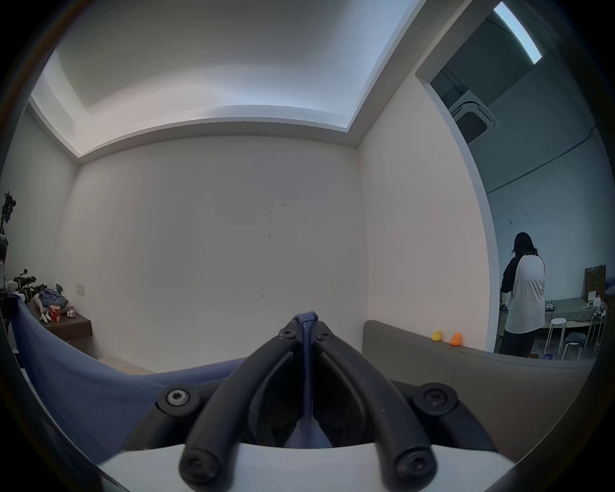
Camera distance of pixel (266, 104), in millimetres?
The camera is 1136 mm from pixel (266, 104).

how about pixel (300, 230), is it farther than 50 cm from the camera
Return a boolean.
True

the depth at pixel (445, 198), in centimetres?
Maybe 56.7 cm.

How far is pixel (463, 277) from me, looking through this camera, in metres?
It's 0.471 m away.

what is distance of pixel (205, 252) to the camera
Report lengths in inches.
Estimated at 39.8 in.

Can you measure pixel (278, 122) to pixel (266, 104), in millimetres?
It's about 252 mm.

